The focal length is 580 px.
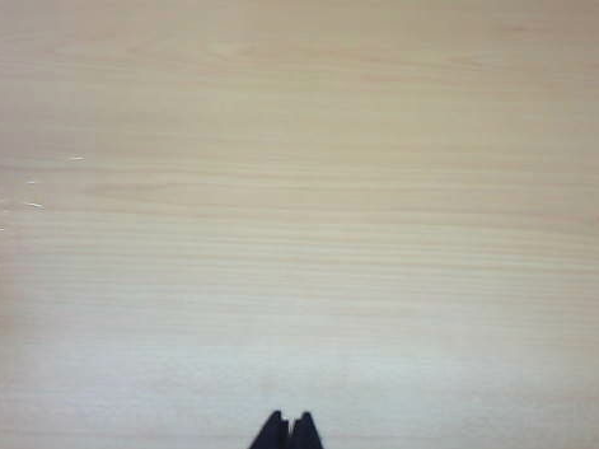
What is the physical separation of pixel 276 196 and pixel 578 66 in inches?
11.93

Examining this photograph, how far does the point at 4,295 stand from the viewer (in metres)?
0.28

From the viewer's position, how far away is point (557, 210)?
319 mm

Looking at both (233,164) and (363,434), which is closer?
(363,434)

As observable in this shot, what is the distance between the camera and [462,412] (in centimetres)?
22.4

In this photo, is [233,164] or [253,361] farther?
[233,164]

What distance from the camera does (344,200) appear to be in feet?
1.09

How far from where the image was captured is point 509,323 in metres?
0.26

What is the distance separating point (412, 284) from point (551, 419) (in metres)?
0.09

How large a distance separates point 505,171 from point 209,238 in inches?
7.29

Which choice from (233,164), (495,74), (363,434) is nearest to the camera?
(363,434)

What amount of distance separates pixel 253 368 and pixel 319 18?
413 mm

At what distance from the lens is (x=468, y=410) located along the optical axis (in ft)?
0.74

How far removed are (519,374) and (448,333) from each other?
0.03m

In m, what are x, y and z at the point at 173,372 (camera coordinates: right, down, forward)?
(-0.051, 0.061, 0.245)

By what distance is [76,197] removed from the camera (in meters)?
0.34

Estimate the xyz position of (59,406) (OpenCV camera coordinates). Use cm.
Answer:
(-9.2, 7.0, 23.4)

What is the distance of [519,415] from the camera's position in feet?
0.73

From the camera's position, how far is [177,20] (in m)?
0.56

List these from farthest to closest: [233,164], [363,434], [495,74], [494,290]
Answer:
1. [495,74]
2. [233,164]
3. [494,290]
4. [363,434]

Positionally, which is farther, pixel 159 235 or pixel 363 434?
pixel 159 235

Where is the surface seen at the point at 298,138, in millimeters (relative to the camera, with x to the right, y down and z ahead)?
(-1, -58, 389)

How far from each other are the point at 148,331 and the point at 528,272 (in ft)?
0.60
